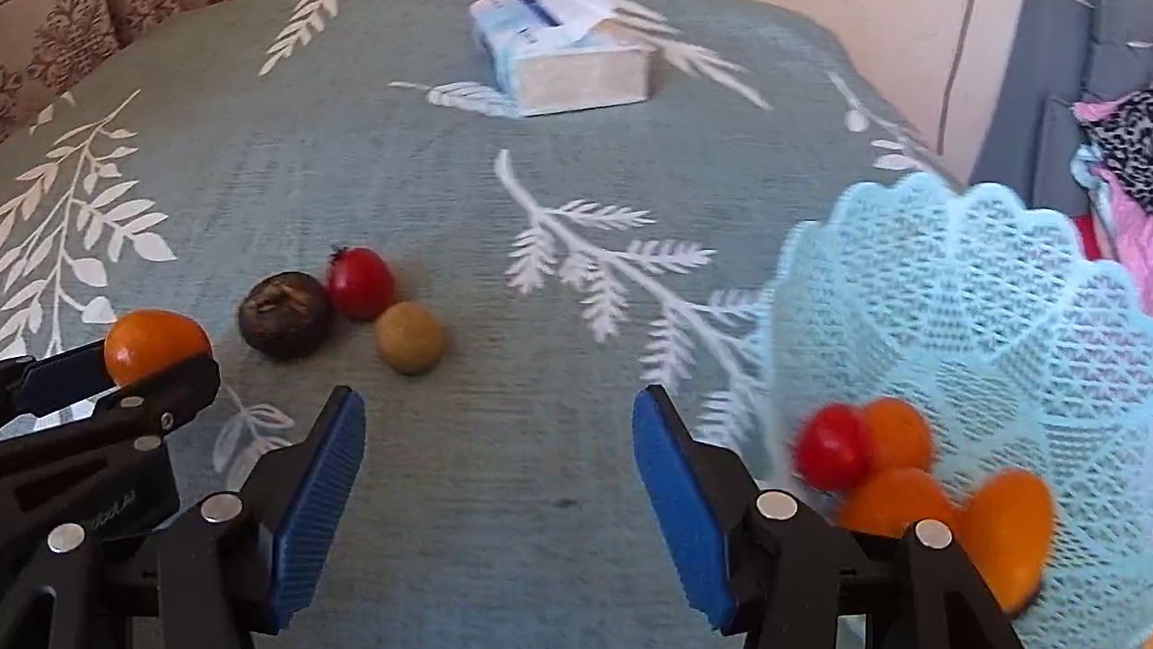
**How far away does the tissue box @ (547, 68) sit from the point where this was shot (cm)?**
33.3

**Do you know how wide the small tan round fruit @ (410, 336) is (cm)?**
2.7

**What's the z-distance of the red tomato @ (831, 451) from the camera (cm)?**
13.4

